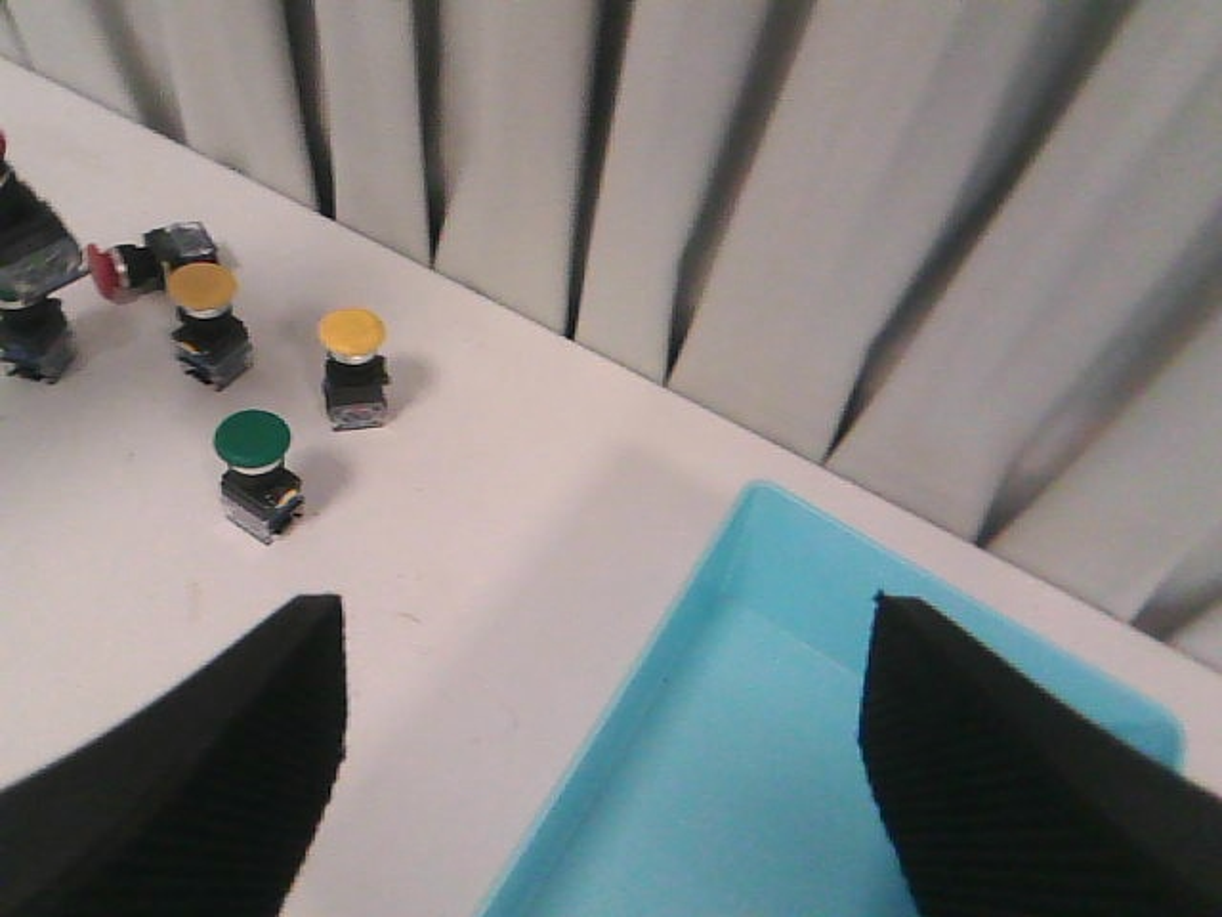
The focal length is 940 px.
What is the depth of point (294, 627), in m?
0.100
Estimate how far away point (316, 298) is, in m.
0.683
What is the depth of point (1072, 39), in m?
0.433
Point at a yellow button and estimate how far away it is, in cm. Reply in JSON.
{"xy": [350, 333], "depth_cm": 56.2}
